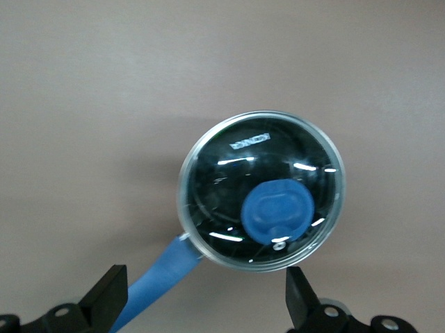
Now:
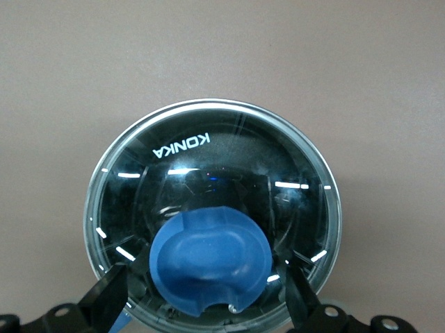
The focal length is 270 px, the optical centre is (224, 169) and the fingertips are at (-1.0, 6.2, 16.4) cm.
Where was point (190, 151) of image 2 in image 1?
[255, 145]
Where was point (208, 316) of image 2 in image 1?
[261, 254]
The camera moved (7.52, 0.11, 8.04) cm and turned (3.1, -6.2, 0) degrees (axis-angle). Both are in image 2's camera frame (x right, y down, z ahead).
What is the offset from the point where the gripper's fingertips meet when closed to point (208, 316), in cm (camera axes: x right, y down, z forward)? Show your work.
In image 1: (261, 254)
Lens distortion: small
Without the rotation = (261, 254) rotated by (-3.1, 6.2, 0) degrees = (292, 272)
Shift in x = 292 − 208 = 84 px
Pixels from centre = 292 − 224 = 68 px
Depth = (focal length × move right − pixels from centre × move ahead) / shift = (270 × 7.52 − 68 × 8.04) / 84 = (2030.4 − 546.72) / 84 = 1483.68 / 84 = 17.7 cm
Right of the camera = (x − centre x) × depth / focal length = (208 − 224) × 17.7 / 270 = -1.0 cm
Down from the camera = (y − centre y) × depth / focal length = (316 − 169) × 17.7 / 270 = 9.6 cm
Offset = (right, down, depth) − fingertips = (-1.0, 9.6, 17.7) − (-1.0, 6.2, 16.4) = (0.0, 3.4, 1.3) cm
If I closed now, would that point be between the fingertips? no
